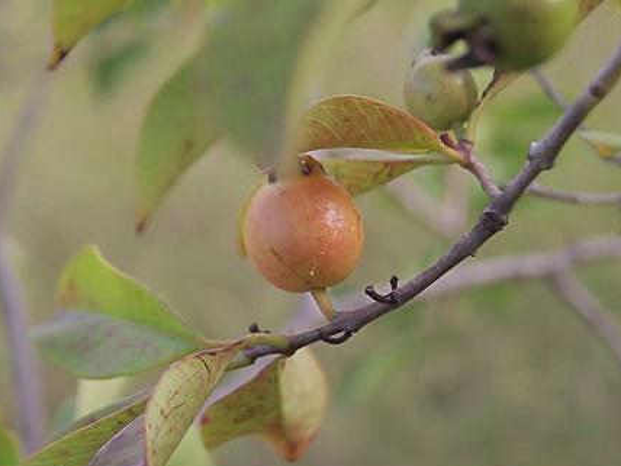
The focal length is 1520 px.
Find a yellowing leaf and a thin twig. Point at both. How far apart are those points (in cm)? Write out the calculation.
Yellowing leaf: at (110, 323), depth ≈ 31.7 cm
Thin twig: at (485, 218), depth ≈ 26.8 cm
Offset in the image plane ≈ 7.6 cm
Depth offset = 31.7 - 26.8 = 4.9 cm
Straight-line distance = sqrt(offset in the image plane^2 + depth offset^2) = sqrt(7.6^2 + 4.9^2) = 9.0 cm
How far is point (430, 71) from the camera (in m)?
0.271
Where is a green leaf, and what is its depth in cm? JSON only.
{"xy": [170, 140], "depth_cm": 32.0}
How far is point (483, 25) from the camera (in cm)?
23.1
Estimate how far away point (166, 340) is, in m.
0.304
